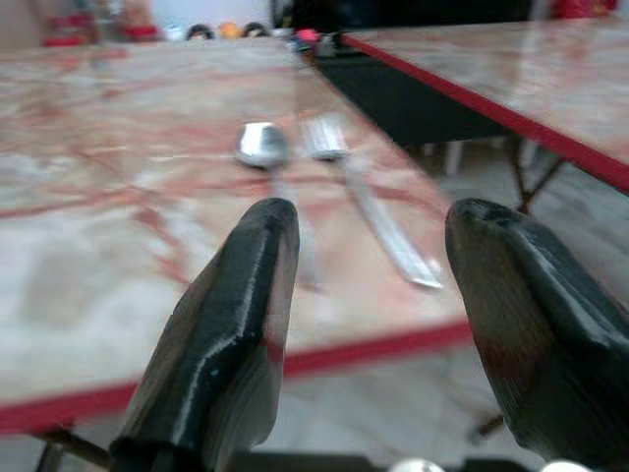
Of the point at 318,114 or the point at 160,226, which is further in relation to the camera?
the point at 318,114

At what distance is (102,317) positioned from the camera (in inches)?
6.94

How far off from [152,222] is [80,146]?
0.196 metres

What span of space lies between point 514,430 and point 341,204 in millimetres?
197

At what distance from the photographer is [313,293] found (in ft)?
0.614

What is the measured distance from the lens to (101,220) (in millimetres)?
248

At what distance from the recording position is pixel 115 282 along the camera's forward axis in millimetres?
196

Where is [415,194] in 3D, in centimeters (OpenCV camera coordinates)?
(7.0, -2.4, 27.0)

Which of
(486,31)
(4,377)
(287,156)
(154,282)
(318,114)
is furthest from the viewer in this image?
(486,31)

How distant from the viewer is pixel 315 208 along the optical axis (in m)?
0.256

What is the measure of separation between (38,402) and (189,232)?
11.2cm

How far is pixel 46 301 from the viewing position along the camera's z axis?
0.185m

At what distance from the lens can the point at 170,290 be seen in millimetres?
190

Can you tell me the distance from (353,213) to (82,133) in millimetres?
326

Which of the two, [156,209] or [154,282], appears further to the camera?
[156,209]

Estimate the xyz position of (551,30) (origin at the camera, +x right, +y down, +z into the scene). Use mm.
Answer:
(621, -515, 1022)

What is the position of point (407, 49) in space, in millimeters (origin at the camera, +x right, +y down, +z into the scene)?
(204, -388, 852)

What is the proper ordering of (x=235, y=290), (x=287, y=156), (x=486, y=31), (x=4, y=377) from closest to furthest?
(x=235, y=290) < (x=4, y=377) < (x=287, y=156) < (x=486, y=31)

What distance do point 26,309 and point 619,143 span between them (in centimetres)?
44.5

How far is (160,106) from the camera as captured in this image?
0.485m

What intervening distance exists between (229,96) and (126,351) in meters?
0.419

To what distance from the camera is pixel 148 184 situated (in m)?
0.295

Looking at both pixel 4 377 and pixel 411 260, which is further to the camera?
pixel 411 260
